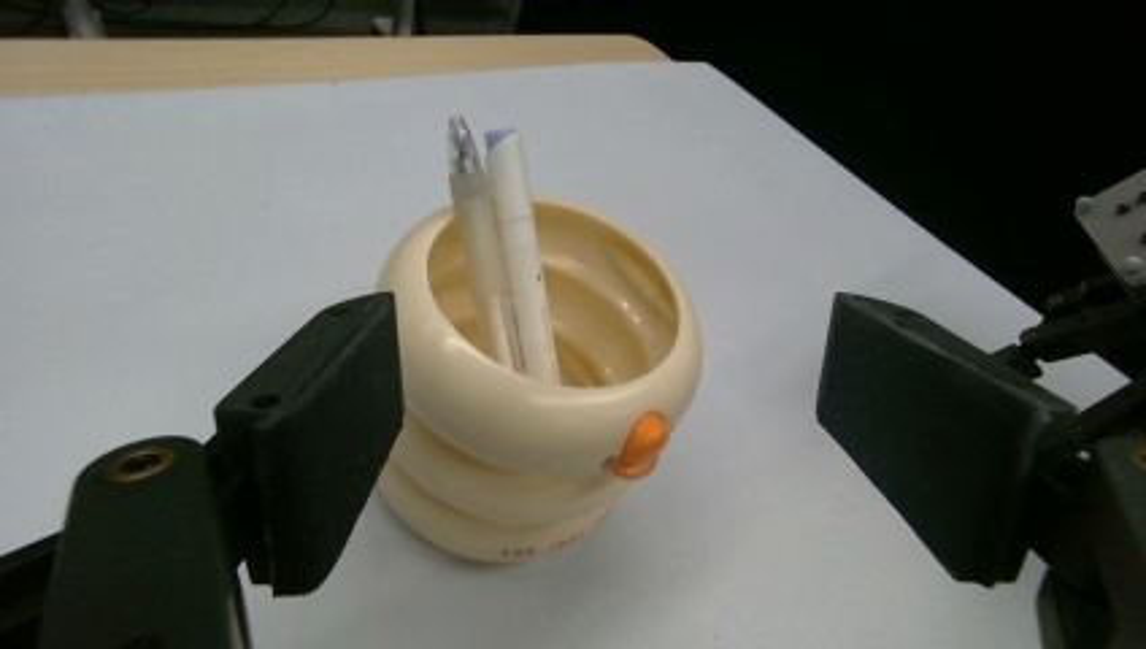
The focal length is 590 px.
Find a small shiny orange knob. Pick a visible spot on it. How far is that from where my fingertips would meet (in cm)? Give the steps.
Where the fingertips would meet: at (625, 335), depth: about 11.2 cm
Small shiny orange knob: at (633, 466), depth: about 16.1 cm
Ahead = object depth - fingertip depth = 16.1 - 11.2 = 4.9 cm
Right of the fingertips: about 0.7 cm
Down from the fingertips: about 3.7 cm
Straight-line distance = sqrt(ahead^2 + right^2 + down^2) = sqrt(4.9^2 + 0.7^2 + 3.7^2) = 6.2 cm
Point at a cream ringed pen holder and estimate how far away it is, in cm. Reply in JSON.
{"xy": [520, 452], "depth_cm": 15.2}
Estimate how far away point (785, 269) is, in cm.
39.9
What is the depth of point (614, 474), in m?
0.164
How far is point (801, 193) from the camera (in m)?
0.483
